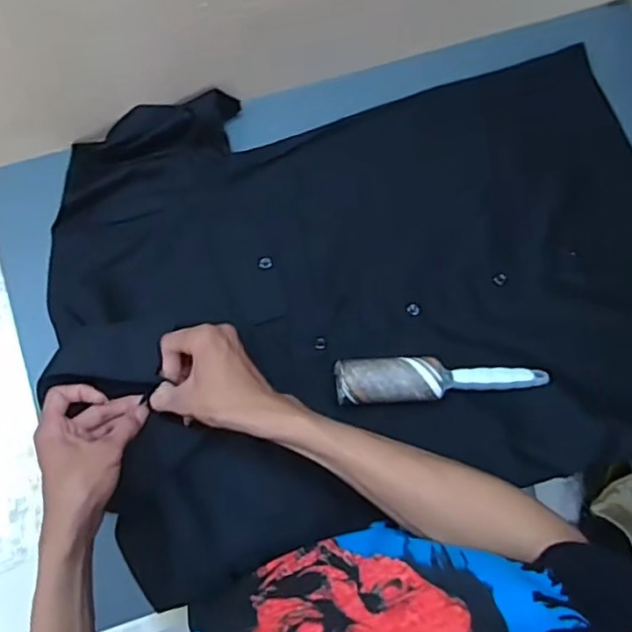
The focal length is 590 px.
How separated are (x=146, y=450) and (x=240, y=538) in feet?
0.42

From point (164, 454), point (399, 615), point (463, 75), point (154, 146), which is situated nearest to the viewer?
point (399, 615)

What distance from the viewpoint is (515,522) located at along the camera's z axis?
17.72 inches

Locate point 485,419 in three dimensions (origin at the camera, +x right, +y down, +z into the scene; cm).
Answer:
(18.0, 10.9, 63.5)

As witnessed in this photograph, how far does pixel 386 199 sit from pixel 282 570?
0.42 meters

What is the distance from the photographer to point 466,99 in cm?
72.0

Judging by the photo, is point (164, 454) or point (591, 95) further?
point (591, 95)

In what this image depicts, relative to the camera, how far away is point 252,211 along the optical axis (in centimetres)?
67.1

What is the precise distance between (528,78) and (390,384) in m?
0.42

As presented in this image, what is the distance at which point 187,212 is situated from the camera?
66.1 cm

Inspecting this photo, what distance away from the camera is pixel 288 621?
0.39 m

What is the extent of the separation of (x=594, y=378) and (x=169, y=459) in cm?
45.7

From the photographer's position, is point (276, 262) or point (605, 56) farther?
point (605, 56)

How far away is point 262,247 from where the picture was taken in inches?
26.21

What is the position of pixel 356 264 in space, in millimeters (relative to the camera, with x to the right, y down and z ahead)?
(46, -59, 674)

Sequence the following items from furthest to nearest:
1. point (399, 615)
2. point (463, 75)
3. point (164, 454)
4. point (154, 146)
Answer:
point (463, 75), point (154, 146), point (164, 454), point (399, 615)

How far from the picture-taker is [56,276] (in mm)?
626

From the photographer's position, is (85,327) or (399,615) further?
(85,327)

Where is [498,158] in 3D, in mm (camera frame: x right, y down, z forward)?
(220, -192, 725)

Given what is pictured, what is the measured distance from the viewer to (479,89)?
0.72 metres

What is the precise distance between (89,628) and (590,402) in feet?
1.74

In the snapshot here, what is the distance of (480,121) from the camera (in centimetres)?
72.1

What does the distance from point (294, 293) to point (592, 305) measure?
13.23 inches
